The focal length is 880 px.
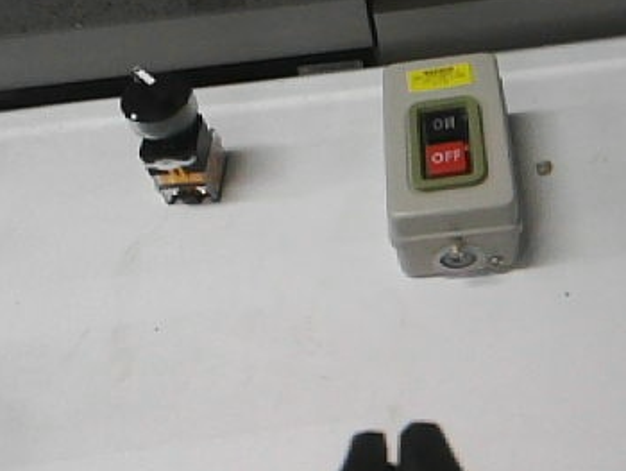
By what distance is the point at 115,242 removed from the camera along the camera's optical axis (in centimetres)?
46.5

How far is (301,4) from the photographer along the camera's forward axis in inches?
18.48

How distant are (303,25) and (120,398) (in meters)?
0.222

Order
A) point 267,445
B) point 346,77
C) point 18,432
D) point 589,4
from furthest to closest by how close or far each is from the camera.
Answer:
point 346,77
point 589,4
point 18,432
point 267,445

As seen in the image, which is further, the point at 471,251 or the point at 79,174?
the point at 79,174

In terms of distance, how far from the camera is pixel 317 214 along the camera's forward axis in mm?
450

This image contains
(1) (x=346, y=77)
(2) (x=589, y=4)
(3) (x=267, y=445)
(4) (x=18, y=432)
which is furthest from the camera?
(1) (x=346, y=77)

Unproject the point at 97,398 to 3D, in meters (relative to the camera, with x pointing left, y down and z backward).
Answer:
(0.097, 0.074, -0.410)

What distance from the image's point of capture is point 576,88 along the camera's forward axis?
46.5 cm

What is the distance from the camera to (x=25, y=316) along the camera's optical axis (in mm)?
448

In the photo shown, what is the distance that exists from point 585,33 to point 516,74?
4.9cm

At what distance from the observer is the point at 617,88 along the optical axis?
0.460m

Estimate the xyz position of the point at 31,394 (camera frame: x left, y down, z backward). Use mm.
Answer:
(129, 73, -419)

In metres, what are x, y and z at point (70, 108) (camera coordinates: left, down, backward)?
(0.142, -0.075, -0.538)

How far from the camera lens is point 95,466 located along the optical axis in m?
0.388

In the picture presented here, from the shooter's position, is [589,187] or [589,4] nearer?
[589,187]

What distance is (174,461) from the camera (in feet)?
1.252

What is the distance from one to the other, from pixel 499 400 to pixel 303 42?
9.48 inches

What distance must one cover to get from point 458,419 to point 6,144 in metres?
0.316

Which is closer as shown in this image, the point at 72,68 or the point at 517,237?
the point at 517,237

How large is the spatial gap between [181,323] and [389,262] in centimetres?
10.3

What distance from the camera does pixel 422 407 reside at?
1.219 feet

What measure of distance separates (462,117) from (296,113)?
128 millimetres
